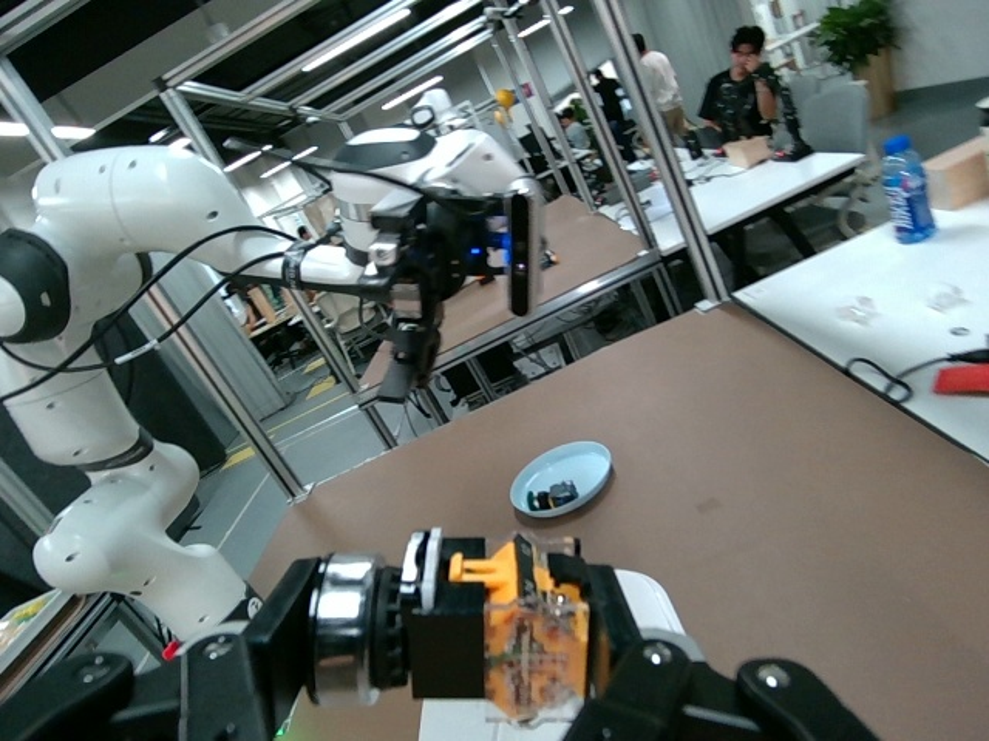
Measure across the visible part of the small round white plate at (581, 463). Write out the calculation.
Actual span ≈ 18.5 cm
Opposite edges: (513, 504), (609, 456)
Span in pixels = sqrt((609 - 513)^2 + (504 - 456)^2) = 107 px
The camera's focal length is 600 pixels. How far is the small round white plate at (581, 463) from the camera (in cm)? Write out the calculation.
Distance = focal length * actual span / span in pixels = 600 * 18.5 / 107 = 103.7 cm
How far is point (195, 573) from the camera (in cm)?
82.8
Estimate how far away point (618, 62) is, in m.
1.212
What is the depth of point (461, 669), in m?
0.134
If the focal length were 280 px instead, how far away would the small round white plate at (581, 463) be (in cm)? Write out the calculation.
Distance = focal length * actual span / span in pixels = 280 * 18.5 / 107 = 48.4 cm
